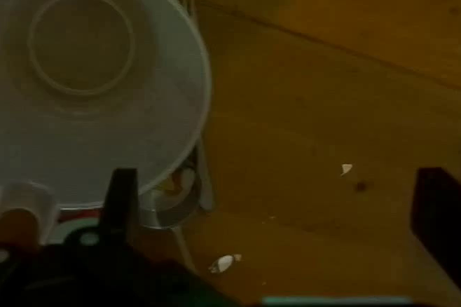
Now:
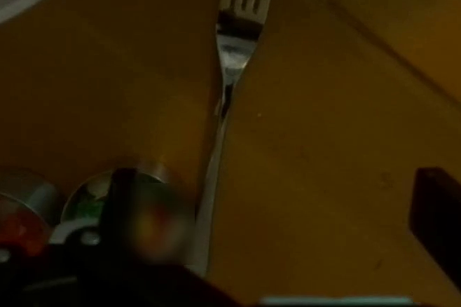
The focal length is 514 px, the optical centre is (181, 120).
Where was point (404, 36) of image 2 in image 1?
[284, 15]
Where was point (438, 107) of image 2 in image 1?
[318, 48]
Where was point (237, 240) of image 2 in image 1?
[229, 170]
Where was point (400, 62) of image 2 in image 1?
[287, 31]
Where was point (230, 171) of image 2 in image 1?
[211, 131]
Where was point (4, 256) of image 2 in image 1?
on the gripper
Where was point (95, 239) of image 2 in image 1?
on the gripper
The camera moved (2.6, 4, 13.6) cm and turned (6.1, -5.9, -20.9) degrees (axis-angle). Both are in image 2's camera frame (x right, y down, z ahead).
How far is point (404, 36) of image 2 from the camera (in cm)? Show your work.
Same point in image 1: (284, 15)
Lens distortion: small
With the camera's turn undone = (284, 15) rotated by (-6.1, 5.9, 20.9) degrees = (359, 121)
Parallax in y = 121 - 36 = 85 px
Pixels from centre = 121 - 120 = 1 px
Depth = (focal length * move down - pixels from centre * move ahead) / parallax = (514 * 4 - 1 * 13.6) / 85 = (2056 - 13.6) / 85 = 2042.4 / 85 = 24.0 cm
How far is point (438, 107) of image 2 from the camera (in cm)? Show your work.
Same point in image 1: (318, 48)
Lens distortion: small
With the camera's turn undone = (318, 48) rotated by (-6.1, 5.9, 20.9) degrees = (382, 165)
Parallax in y = 165 - 107 = 58 px
Pixels from centre = 165 - 120 = 45 px
Depth = (focal length * move down - pixels from centre * move ahead) / parallax = (514 * 4 - 45 * 13.6) / 58 = (2056 - 612) / 58 = 1444 / 58 = 24.9 cm
